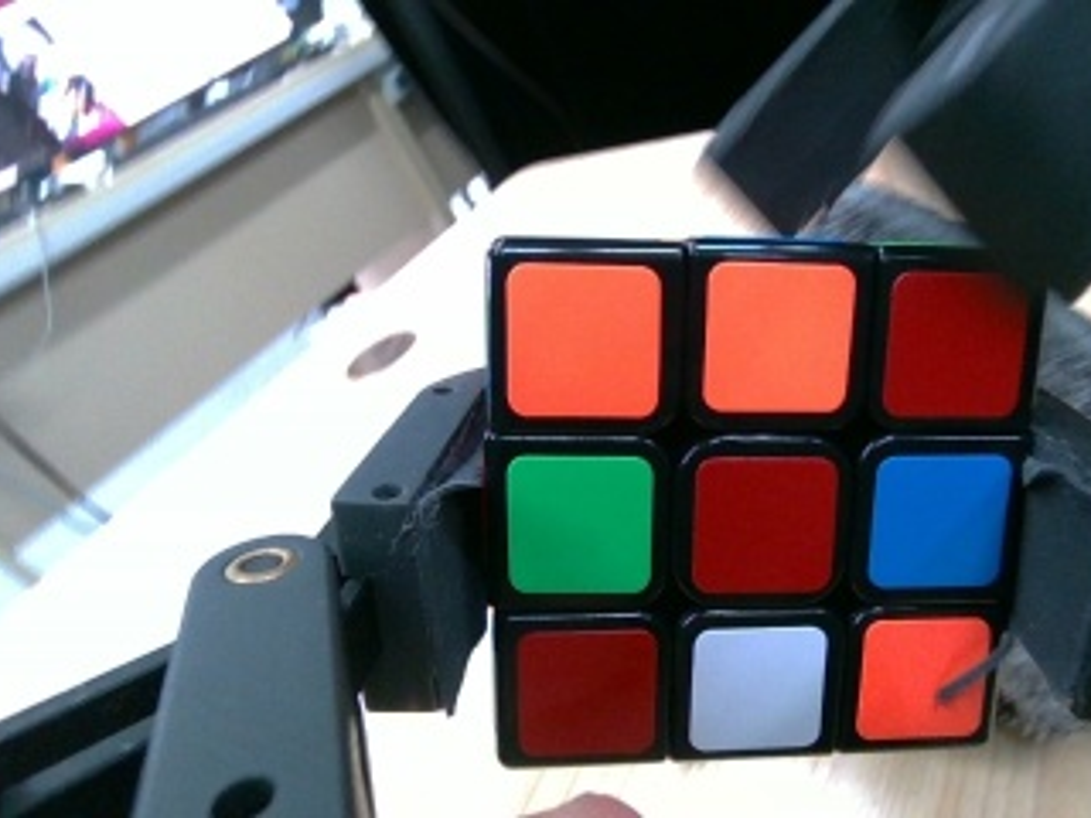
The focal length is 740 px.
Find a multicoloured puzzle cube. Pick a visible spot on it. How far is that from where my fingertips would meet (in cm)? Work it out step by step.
Where the fingertips would meet: pixel (717, 451), depth ≈ 11.2 cm
Multicoloured puzzle cube: pixel (758, 393), depth ≈ 8.4 cm
Forward = object depth - fingertip depth = 8.4 - 11.2 = -2.8 cm
Right of the fingertips ≈ 0.2 cm
Down from the fingertips ≈ -0.8 cm
Straight-line distance = sqrt(forward^2 + right^2 + down^2) = sqrt((-2.8)^2 + 0.2^2 + (-0.8)^2) = 2.9 cm
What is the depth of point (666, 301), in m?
0.081
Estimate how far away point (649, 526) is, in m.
0.086
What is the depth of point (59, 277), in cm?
126.6
